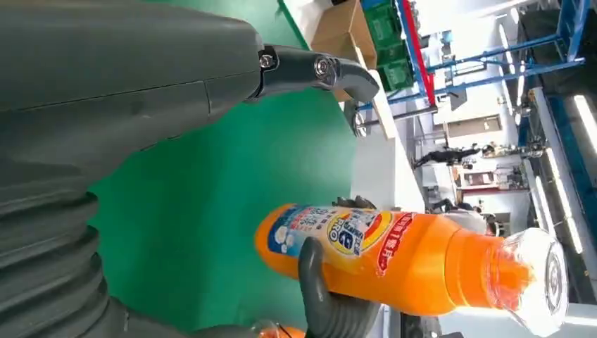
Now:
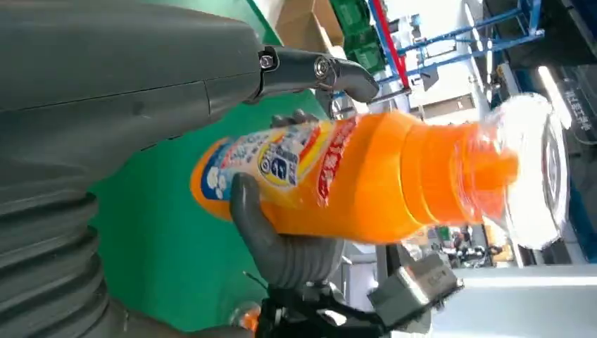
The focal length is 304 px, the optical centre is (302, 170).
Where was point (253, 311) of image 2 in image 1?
[269, 331]
